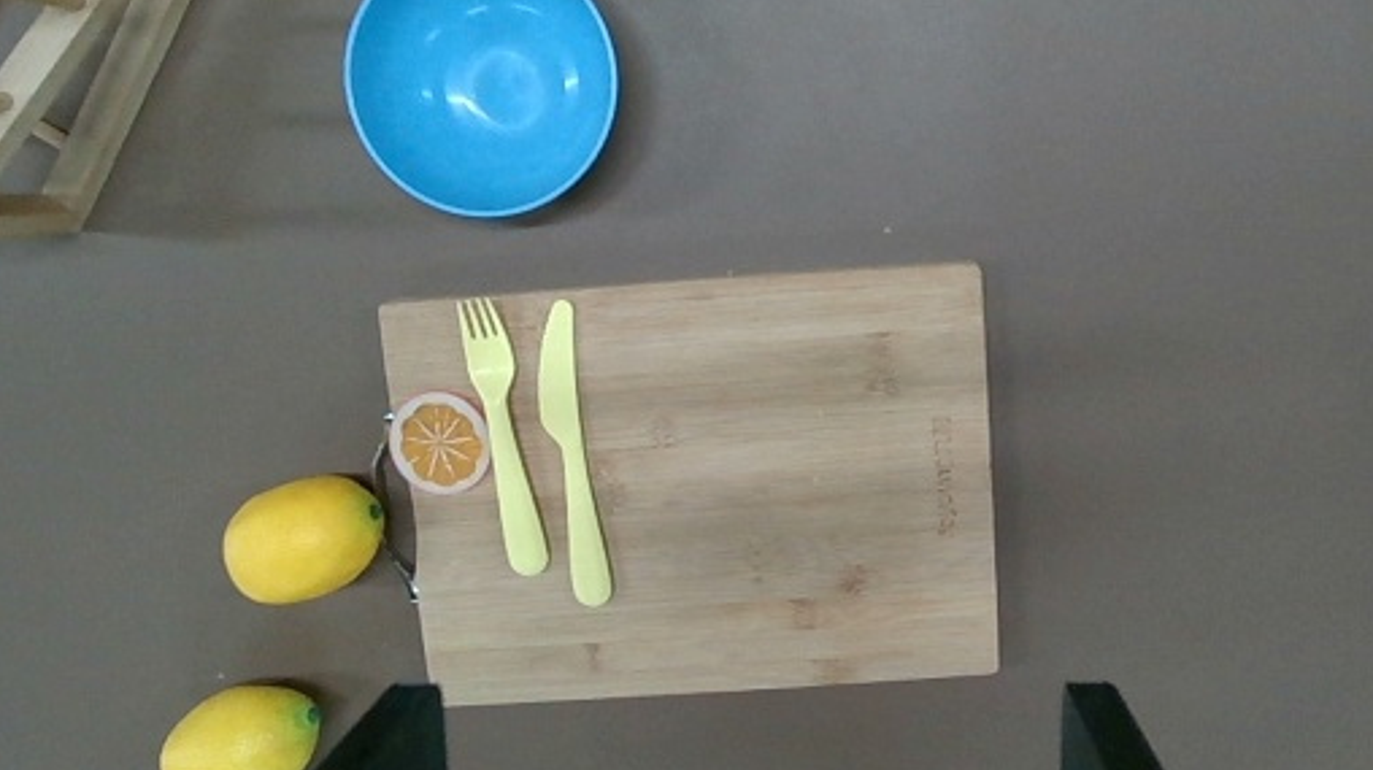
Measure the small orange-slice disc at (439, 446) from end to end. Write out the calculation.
Real span: about 5.6 cm
Endpoints: (439, 393), (439, 493)
Span in the image = 493 - 393 = 100 px
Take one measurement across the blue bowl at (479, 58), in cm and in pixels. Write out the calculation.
Real span: about 13.3 cm
Endpoints: (347, 77), (617, 77)
Span in the image = 617 - 347 = 270 px
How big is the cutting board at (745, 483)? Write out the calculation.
Real span: about 32.4 cm
Endpoints: (411, 503), (989, 469)
Span in the image = sqrt((989 - 411)^2 + (503 - 469)^2) = 579 px
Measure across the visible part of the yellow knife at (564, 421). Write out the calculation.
Real span: about 16.7 cm
Endpoints: (549, 313), (591, 604)
Span in the image = sqrt((591 - 549)^2 + (604 - 313)^2) = 294 px
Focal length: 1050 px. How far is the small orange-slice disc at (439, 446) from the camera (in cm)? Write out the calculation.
Distance = focal length * real span / span in the image = 1050 * 5.6 / 100 = 58.8 cm
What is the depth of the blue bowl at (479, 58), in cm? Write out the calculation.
Distance = focal length * real span / span in the image = 1050 * 13.3 / 270 = 51.7 cm
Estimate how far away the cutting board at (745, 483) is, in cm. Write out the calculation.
Distance = focal length * real span / span in the image = 1050 * 32.4 / 579 = 58.8 cm
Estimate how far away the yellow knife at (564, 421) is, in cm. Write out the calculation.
Distance = focal length * real span / span in the image = 1050 * 16.7 / 294 = 59.6 cm
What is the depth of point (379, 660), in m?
0.615
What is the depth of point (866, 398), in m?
0.578
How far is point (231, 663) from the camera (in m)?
0.615
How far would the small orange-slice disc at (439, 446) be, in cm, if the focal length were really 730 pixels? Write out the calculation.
Distance = focal length * real span / span in the image = 730 * 5.6 / 100 = 40.9 cm
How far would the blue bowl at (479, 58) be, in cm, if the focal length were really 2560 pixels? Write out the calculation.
Distance = focal length * real span / span in the image = 2560 * 13.3 / 270 = 126.1 cm
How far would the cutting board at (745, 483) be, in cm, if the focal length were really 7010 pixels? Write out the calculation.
Distance = focal length * real span / span in the image = 7010 * 32.4 / 579 = 392.3 cm
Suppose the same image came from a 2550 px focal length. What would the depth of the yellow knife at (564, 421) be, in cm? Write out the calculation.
Distance = focal length * real span / span in the image = 2550 * 16.7 / 294 = 144.8 cm
